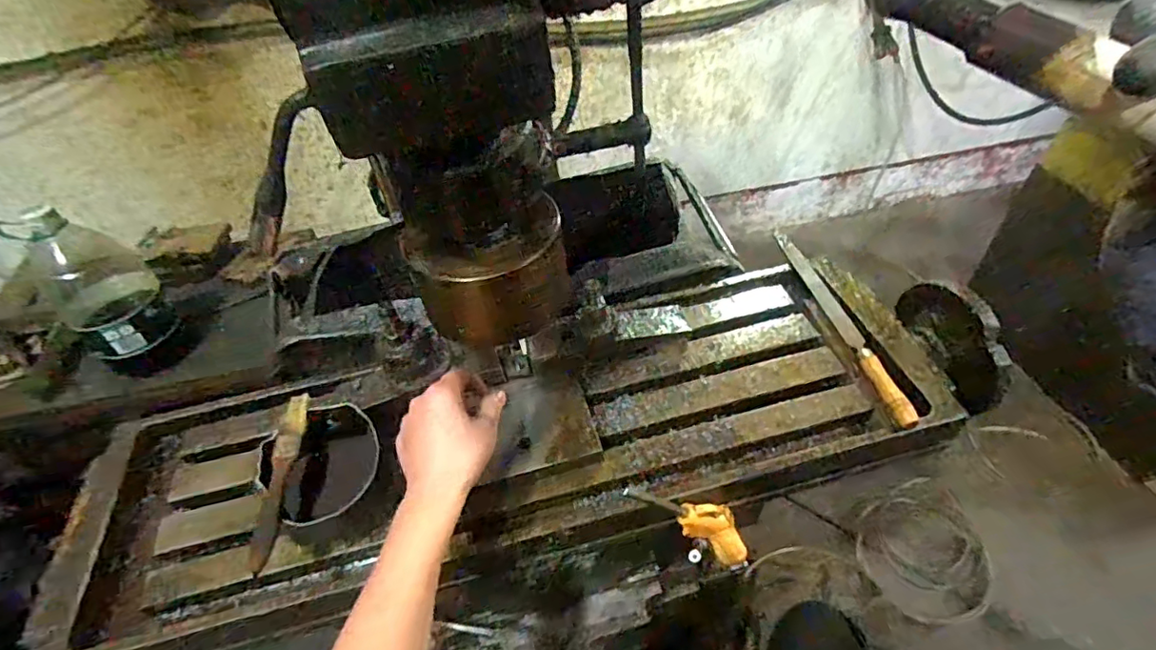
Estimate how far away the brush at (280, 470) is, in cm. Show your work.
Edge pixels: (300, 394), (252, 576)
Physical size parallel to the image plane ≈ 15.1 cm
Apparent size = √((300 − 252)² + (576 − 394)²) = 188 px
Focal length ≈ 570 px
Depth = focal length × physical size / apparent size = 570 × 15.1 / 188 = 45.8 cm
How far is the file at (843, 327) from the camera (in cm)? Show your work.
Edge pixels: (773, 233), (911, 428)
Physical size parallel to the image plane ≈ 25.0 cm
Apparent size = √((911 − 773)² + (428 − 233)²) = 239 px
Depth = focal length × physical size / apparent size = 570 × 25.0 / 239 = 59.6 cm
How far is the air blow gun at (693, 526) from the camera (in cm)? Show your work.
Edge pixels: (627, 488), (738, 569)
Physical size parallel to the image plane ≈ 12.2 cm
Apparent size = √((738 − 627)² + (569 − 488)²) = 137 px
Depth = focal length × physical size / apparent size = 570 × 12.2 / 137 = 50.8 cm
